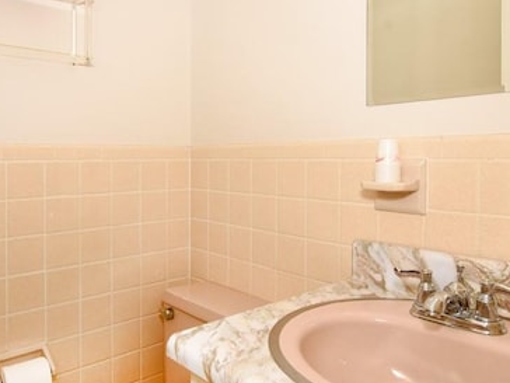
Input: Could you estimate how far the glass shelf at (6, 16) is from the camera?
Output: 1035 millimetres
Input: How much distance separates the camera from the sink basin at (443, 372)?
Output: 709 millimetres
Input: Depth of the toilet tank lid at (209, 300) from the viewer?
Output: 1133 millimetres
